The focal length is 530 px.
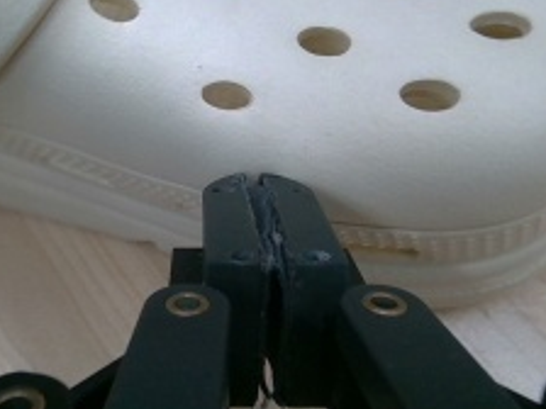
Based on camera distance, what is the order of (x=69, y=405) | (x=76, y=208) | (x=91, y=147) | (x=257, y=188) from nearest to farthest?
(x=69, y=405), (x=257, y=188), (x=91, y=147), (x=76, y=208)

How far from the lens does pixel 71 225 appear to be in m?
0.162

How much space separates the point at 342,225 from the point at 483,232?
1.07 inches

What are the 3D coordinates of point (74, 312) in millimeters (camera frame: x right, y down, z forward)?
(-59, 32, 151)

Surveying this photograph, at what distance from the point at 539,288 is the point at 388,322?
0.307ft

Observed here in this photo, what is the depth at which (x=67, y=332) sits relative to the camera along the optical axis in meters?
0.149

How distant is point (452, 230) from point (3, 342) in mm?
127

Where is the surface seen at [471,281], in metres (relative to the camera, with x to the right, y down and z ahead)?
(0.046, 0.018, 0.130)

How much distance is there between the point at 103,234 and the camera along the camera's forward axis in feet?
0.525

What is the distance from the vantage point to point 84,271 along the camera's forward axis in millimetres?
156

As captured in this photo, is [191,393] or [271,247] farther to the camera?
[271,247]

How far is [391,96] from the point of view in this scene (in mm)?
104

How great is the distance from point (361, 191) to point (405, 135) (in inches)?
0.51

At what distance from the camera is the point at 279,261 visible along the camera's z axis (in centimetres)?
8.2

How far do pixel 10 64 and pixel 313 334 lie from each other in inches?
3.52

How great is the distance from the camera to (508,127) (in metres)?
0.100

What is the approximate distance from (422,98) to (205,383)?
76 mm

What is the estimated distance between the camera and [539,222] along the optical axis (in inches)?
4.68

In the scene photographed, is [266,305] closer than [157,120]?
Yes

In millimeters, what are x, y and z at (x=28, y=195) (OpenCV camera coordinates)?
(-75, -3, 156)

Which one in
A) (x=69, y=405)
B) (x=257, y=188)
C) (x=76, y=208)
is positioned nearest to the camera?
(x=69, y=405)

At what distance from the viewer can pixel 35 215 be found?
0.164m
